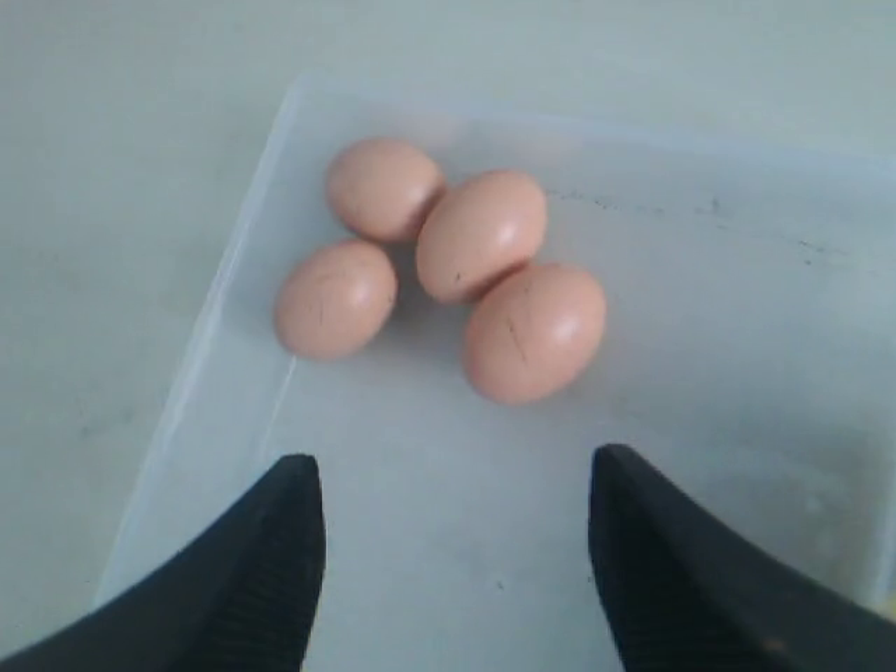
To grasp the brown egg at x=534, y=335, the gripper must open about 5.4 cm.
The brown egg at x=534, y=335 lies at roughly 22.9 cm from the camera.
